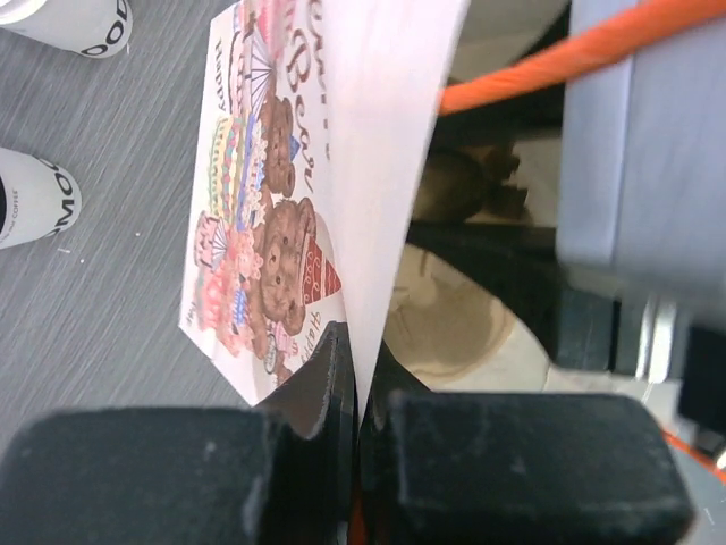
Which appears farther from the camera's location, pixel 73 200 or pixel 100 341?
pixel 100 341

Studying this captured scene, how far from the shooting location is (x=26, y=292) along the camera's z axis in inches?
15.40

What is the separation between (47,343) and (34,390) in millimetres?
48

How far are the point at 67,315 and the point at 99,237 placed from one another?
0.077m

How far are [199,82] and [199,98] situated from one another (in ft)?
0.041

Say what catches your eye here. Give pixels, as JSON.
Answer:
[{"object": "paper bag", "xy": [297, 170]}]

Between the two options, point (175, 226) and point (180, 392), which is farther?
point (180, 392)

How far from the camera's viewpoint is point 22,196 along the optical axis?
0.295m

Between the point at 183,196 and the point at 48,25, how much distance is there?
0.143 metres

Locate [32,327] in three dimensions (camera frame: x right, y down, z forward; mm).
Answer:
(-299, 47, 396)

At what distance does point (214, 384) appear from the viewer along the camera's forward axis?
16.01 inches

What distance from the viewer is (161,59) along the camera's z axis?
14.23 inches

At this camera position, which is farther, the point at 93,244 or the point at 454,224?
the point at 93,244

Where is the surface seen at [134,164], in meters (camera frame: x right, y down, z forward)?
(-0.195, -0.094, 0.375)

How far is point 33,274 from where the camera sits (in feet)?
1.275

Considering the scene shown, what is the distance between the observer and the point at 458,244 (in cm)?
15.6

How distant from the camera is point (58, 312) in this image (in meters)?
0.394

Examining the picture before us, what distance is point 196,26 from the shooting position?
1.174 feet
